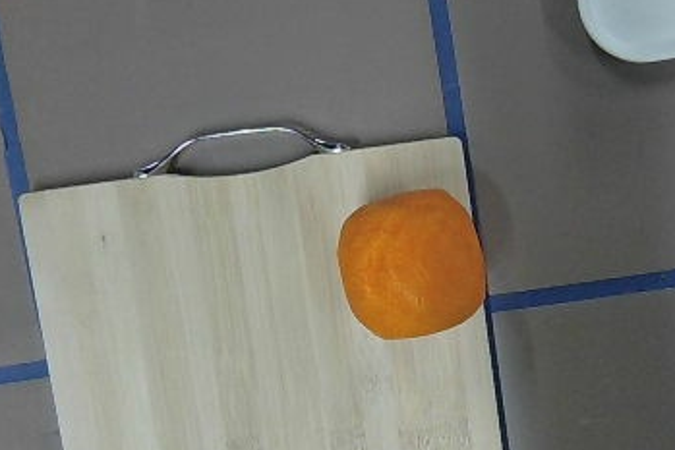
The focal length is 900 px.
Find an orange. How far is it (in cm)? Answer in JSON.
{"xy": [409, 246], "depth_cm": 41.1}
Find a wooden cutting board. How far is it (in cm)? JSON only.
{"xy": [236, 420], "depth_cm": 49.3}
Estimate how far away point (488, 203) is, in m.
0.490
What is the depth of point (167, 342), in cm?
48.8
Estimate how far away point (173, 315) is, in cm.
48.7
